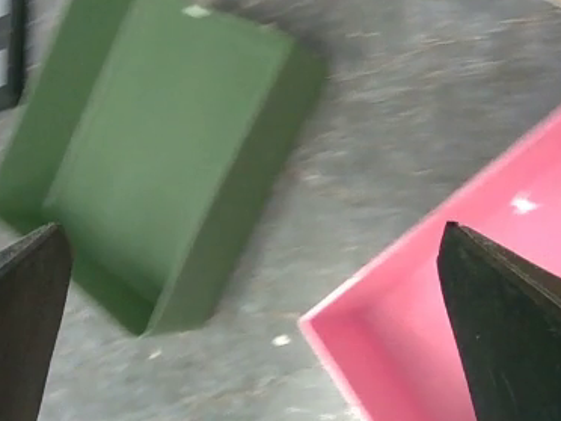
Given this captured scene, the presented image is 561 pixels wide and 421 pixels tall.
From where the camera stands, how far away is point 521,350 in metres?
0.11

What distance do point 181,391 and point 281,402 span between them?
0.07 m

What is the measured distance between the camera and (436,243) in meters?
0.34

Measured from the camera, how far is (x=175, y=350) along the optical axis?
0.44 meters

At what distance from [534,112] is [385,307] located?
0.13 meters

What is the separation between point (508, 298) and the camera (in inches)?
4.33

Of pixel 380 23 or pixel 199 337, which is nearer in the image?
pixel 380 23

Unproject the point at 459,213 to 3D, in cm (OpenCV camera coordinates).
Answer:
(8.3, 0.1, 30.8)

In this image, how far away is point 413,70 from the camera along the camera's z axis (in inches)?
14.85

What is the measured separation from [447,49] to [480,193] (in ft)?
0.37

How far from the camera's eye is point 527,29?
13.71 inches

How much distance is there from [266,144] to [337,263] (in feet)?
0.27

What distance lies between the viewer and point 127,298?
17.13 inches

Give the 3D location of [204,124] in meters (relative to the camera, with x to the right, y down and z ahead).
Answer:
(-0.053, -0.060, 0.447)

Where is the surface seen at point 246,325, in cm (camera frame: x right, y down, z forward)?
(-2.2, 7.2, 41.7)

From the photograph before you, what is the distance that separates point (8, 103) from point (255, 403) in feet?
1.06

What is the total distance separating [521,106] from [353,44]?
0.11 meters

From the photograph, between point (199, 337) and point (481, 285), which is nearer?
point (481, 285)

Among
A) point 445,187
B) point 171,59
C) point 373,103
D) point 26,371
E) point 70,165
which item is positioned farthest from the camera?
point 70,165

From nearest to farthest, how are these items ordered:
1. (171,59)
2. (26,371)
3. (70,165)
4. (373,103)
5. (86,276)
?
(26,371)
(373,103)
(86,276)
(171,59)
(70,165)

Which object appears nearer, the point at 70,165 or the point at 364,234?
the point at 364,234

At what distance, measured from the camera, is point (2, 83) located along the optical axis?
530 millimetres

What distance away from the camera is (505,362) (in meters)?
0.11
